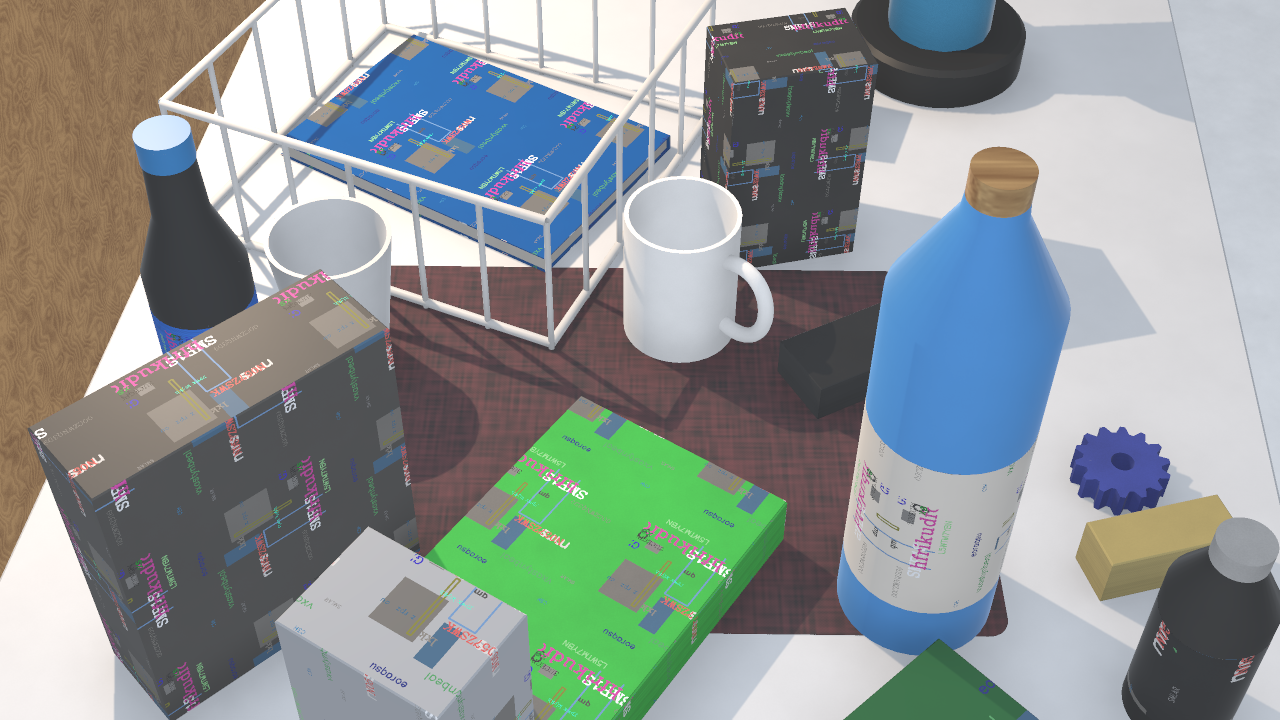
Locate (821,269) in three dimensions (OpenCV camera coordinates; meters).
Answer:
(0.125, -0.062, 1.135)

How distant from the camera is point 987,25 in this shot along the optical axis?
1.261 metres

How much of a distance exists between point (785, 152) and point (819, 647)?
0.330 meters

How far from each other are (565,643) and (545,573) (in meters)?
0.048

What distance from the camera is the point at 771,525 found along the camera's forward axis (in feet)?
3.075

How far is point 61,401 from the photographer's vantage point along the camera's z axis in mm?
1201

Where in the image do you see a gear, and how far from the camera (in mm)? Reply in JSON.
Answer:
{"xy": [1119, 471], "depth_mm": 987}

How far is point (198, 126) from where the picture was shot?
1.448 m

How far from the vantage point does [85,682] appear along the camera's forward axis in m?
0.897

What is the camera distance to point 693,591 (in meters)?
0.900

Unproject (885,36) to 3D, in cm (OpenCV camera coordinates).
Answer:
(19.0, -25.0, 127.0)

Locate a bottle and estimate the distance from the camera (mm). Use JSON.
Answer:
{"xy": [1207, 628], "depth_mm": 805}

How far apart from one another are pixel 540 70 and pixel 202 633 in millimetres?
585

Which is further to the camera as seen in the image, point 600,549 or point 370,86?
point 370,86

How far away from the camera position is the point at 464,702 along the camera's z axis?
0.717 m

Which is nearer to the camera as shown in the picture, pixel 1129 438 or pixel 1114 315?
pixel 1129 438

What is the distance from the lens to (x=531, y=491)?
94.8 centimetres

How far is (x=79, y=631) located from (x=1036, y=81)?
2.673 ft

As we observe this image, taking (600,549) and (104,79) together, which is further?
(104,79)
